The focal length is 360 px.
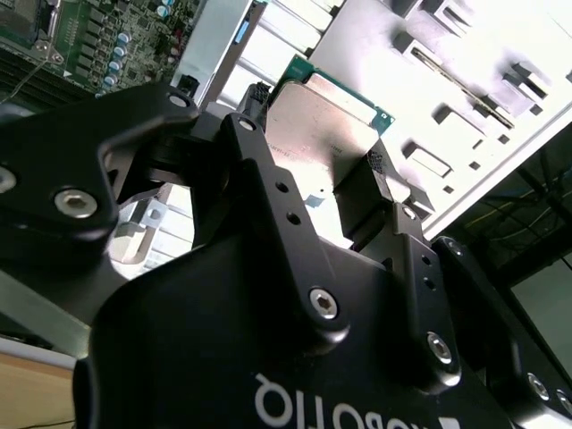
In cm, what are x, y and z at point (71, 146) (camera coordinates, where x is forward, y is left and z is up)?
(7.3, 4.4, 1.4)

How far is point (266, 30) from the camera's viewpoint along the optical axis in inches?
11.85

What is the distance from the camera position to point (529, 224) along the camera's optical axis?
157.6 centimetres

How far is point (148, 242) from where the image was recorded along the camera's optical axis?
275 mm

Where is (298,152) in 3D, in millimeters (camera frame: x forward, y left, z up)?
(154, -6, 26)

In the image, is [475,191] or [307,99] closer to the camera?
[307,99]

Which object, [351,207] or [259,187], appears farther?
[351,207]

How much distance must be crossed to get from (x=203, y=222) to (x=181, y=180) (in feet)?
0.052

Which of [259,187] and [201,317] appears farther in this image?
[259,187]

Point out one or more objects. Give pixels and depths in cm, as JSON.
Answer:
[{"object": "cpu", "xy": [330, 121], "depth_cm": 14.8}]

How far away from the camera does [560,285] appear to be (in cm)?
124.5

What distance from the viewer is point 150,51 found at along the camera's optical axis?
304mm

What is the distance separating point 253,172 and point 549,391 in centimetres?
9.5

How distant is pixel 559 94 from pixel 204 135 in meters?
0.403

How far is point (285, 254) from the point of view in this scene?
7.4 cm

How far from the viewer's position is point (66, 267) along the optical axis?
64mm

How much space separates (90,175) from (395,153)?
14.25 inches

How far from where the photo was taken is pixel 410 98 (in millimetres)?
349
